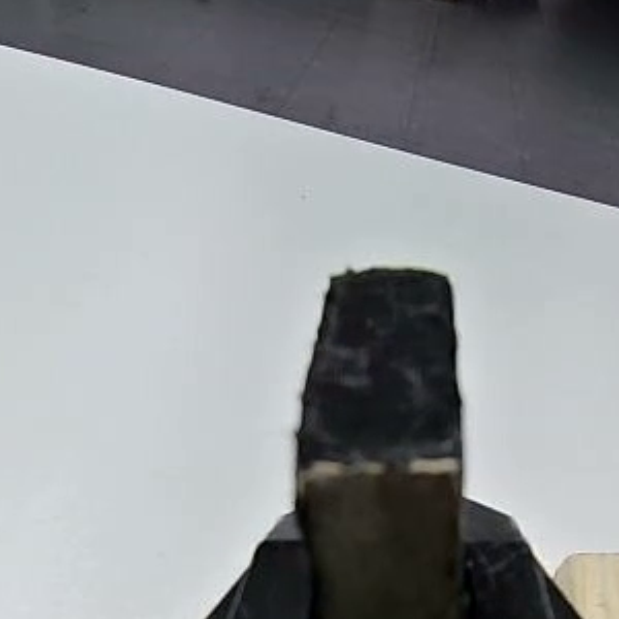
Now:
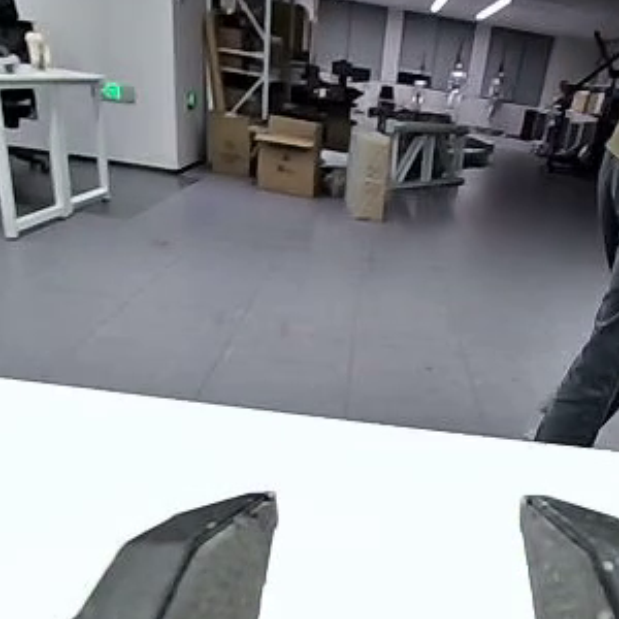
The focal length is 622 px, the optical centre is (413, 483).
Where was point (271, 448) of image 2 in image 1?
[323, 157]
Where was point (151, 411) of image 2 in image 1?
[198, 102]
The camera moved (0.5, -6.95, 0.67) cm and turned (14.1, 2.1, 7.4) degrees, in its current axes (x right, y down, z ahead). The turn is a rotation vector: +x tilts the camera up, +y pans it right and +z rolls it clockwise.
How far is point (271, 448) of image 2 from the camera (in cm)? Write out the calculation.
In image 1: (323, 157)
Lens distortion: small
With the camera's turn undone = (323, 157) rotated by (-14.1, -2.1, -7.4) degrees = (280, 345)
Shift in y = 345 - 448 = -103 px
Pixels from centre = 345 - 483 = -138 px
Depth = (focal length * move down - pixels from centre * move ahead) / shift = (622 * (-6.95) - (-138) * 0.67) / (-103) = (-4322.9 - (-92.46)) / (-103) = -4230.44 / (-103) = 41.1 cm
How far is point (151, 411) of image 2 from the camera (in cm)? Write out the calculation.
In image 1: (198, 102)
Lens distortion: small
With the camera's turn undone = (198, 102) rotated by (-14.1, -2.1, -7.4) degrees = (162, 312)
Shift in y = 312 - 411 = -99 px
Pixels from centre = 312 - 483 = -171 px
Depth = (focal length * move down - pixels from centre * move ahead) / shift = (622 * (-6.95) - (-171) * 0.67) / (-99) = (-4322.9 - (-114.57)) / (-99) = -4208.33 / (-99) = 42.5 cm
